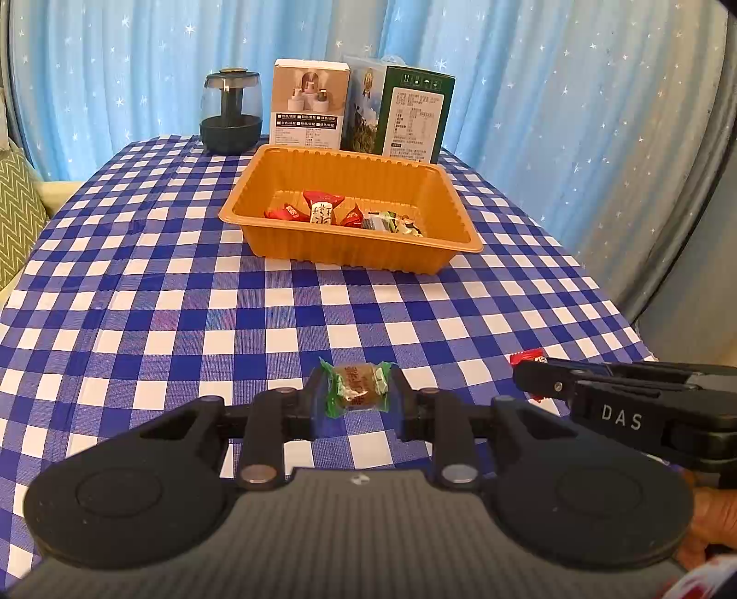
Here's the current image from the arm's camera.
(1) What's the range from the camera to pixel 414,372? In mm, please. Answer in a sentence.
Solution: Along the camera's viewing axis, pixel 414,372 is 288 millimetres out.
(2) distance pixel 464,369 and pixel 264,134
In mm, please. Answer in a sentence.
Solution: Pixel 464,369 and pixel 264,134 are 674 millimetres apart.
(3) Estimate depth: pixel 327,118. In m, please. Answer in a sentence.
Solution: From the lens, pixel 327,118 is about 0.561 metres away.
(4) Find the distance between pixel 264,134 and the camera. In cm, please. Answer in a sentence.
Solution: From the viewpoint of this photo, pixel 264,134 is 71.2 centimetres away.
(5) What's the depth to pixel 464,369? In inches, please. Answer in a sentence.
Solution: Pixel 464,369 lies at roughly 11.7 inches from the camera.
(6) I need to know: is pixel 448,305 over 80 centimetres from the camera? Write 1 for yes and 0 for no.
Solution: 0
